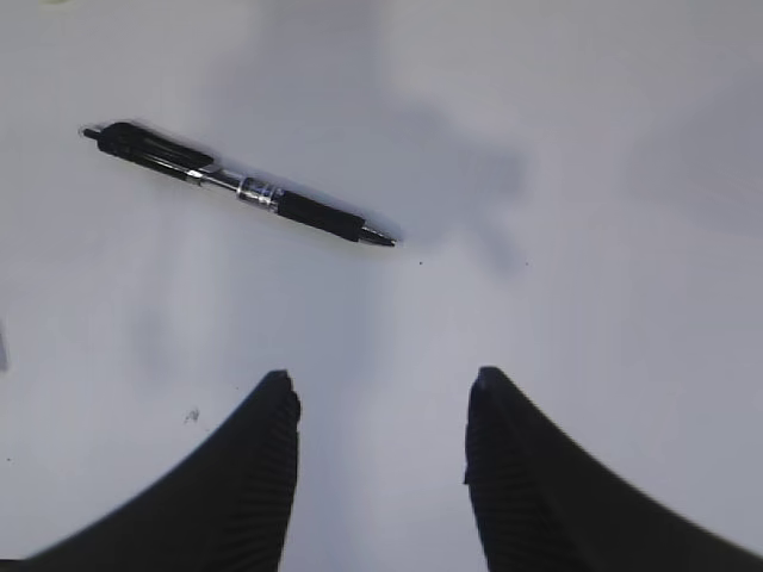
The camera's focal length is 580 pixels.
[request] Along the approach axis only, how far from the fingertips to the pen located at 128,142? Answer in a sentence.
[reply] The axial distance from the jaws to the pen located at 128,142 is 0.163 m.
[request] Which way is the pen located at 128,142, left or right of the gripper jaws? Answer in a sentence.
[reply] Aligning the TCP with the pen located at 128,142 requires a shift to the left.
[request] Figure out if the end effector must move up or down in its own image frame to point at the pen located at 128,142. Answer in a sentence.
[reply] The gripper, to aim squarely at the pen located at 128,142, must move in the image up.
